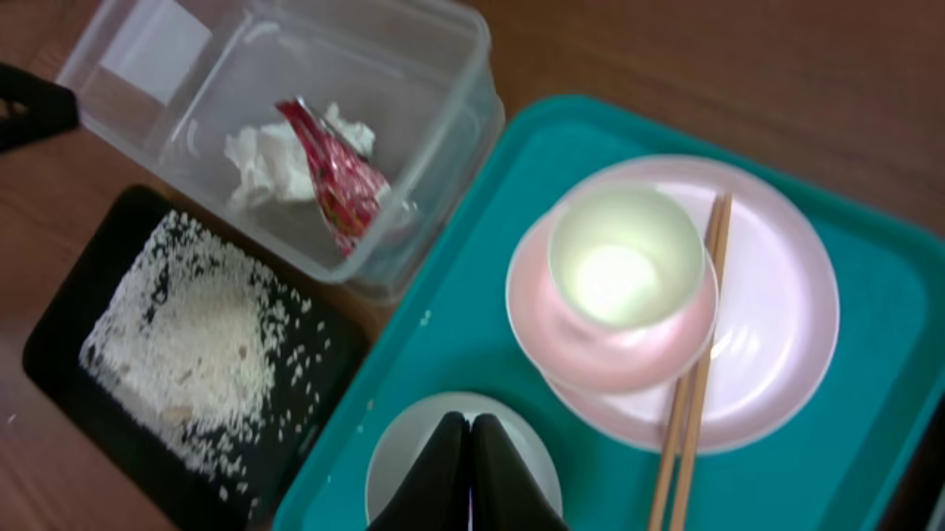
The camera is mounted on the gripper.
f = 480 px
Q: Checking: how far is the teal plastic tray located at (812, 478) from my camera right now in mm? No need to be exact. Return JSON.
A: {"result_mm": 276}
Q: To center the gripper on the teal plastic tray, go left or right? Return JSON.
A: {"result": "right"}
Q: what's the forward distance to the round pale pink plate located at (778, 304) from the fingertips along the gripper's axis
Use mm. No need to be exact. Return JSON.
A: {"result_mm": 177}
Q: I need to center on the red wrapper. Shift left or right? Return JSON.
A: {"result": "left"}
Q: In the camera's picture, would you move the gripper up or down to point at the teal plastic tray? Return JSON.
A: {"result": "down"}
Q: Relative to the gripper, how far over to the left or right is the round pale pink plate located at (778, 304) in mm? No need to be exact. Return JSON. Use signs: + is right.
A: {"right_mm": 184}
